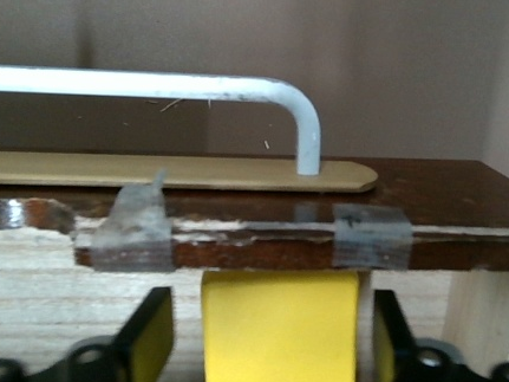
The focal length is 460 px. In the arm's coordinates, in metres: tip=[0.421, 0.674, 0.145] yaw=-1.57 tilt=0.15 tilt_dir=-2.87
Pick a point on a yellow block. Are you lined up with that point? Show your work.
Yellow block: pixel (278, 328)
Spot straight below the gripper: (276, 310)
Error right in the image ≈ 0.001 m
Error up in the image ≈ 0.006 m, ignoring height (the point only appears below the landing spot because of the viewpoint)
Image right, in the arm's axes = (cos(yaw), sin(yaw)) = (cos(-1.57), sin(-1.57)) = (0.001, -1.000)
Image up, in the arm's axes = (-sin(yaw), cos(yaw)) = (1.000, 0.001)
Move = error right * image right + error up * image up = 0.001 * (0.001, -1.000) + 0.006 * (1.000, 0.001) = (0.006, -0.001) m
Target = tip + move = (0.421, 0.674) + (0.006, -0.001) = (0.427, 0.673) m
Length of the move = sqrt(0.006^2 + (-0.001)^2) = 0.006 m
Lined up (within 0.02 m)? 0.006 < 0.02, so yes
